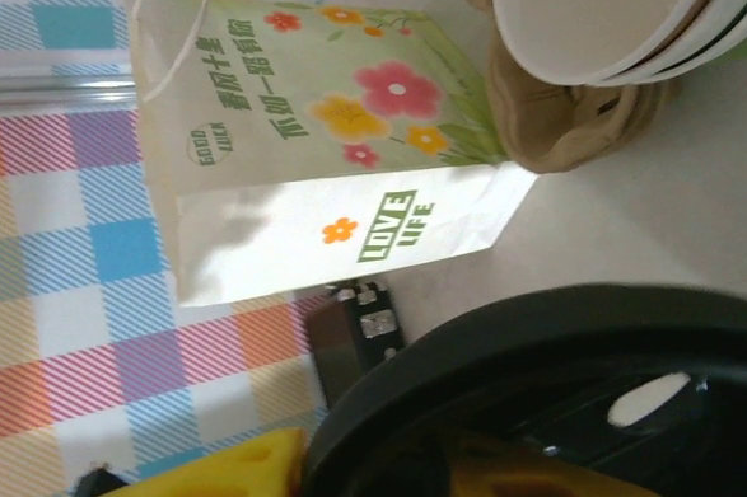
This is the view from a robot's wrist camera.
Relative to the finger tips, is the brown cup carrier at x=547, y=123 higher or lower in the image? Higher.
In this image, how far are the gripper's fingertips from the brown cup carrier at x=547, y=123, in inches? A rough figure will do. 11 in.
